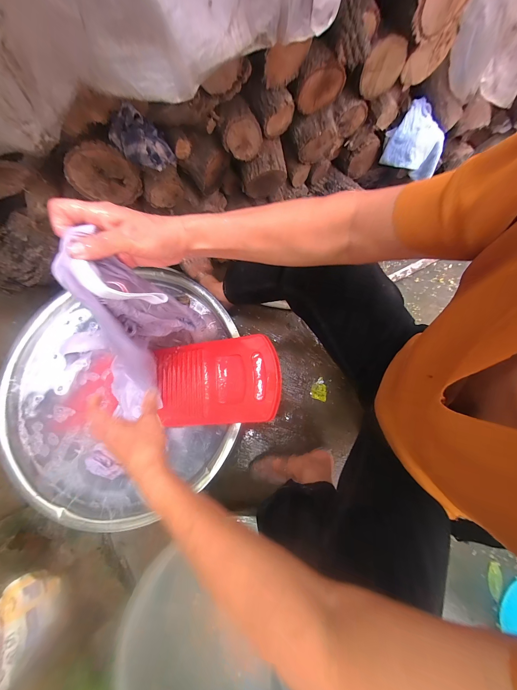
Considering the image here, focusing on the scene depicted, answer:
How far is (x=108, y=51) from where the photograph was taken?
26.3cm

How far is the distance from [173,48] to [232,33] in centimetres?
9.5

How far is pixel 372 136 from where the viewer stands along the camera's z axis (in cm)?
65.5

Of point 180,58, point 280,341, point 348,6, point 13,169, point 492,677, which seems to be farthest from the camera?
point 280,341

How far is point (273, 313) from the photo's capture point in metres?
0.816

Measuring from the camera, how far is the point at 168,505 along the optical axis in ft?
0.817

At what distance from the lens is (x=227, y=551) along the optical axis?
0.741ft

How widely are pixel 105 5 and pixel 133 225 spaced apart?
201 millimetres

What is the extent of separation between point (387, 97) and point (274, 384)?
717mm

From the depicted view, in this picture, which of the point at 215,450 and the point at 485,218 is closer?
the point at 485,218

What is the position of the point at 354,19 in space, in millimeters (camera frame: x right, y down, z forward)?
(162, -552, 413)

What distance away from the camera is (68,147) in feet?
1.534

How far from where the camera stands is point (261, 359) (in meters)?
0.572

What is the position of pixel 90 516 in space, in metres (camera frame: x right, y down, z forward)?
(-0.382, 0.391, 0.555)

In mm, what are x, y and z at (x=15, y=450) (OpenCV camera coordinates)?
(-607, 262, 609)

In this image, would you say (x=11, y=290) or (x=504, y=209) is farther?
(x=11, y=290)

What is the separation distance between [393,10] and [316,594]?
911 mm

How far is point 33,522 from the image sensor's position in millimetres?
663

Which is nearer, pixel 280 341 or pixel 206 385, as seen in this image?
pixel 206 385

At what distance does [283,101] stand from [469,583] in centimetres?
125.1

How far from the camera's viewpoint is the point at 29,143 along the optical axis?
0.315m

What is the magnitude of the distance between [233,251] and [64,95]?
0.287m

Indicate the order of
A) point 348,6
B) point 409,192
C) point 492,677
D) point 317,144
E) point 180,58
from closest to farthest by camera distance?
point 492,677, point 409,192, point 180,58, point 348,6, point 317,144
